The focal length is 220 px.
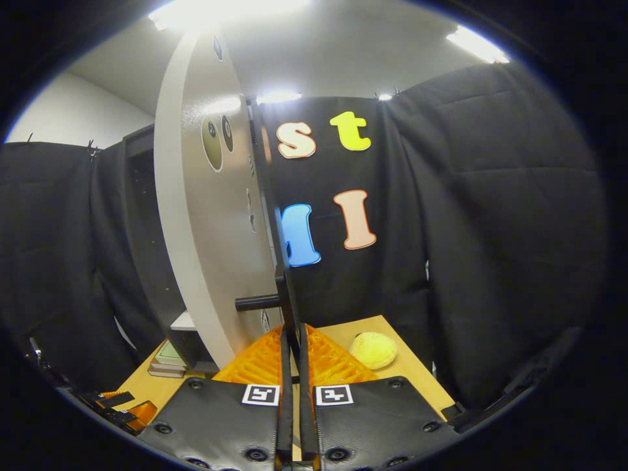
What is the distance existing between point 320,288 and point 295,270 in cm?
16.8

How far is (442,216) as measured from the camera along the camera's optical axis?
33.11 inches

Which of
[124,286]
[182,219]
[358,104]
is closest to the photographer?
[182,219]

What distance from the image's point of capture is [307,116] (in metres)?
0.933

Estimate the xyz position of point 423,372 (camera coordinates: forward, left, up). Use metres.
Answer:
(0.478, -0.382, -0.505)

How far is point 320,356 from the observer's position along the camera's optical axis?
0.092 metres

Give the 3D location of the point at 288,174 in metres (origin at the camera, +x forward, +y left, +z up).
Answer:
(0.919, 0.112, 0.317)

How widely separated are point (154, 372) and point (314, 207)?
1.119 m

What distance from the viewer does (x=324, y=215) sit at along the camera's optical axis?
96.8 centimetres

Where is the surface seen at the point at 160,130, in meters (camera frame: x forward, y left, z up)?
(0.078, 0.082, 0.068)

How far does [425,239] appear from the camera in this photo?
960mm

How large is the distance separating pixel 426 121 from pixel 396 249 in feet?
2.527

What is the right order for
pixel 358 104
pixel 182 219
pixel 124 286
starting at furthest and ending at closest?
pixel 358 104
pixel 124 286
pixel 182 219

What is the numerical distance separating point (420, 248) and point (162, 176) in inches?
43.45

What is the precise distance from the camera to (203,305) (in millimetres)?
98

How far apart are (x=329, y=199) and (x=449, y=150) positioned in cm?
64.2

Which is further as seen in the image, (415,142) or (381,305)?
(381,305)

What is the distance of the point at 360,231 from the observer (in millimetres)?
1009

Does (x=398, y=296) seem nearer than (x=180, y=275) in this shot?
No

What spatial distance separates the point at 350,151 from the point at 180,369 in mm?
1379

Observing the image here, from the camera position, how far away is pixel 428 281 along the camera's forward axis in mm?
967

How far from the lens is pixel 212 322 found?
0.327 ft
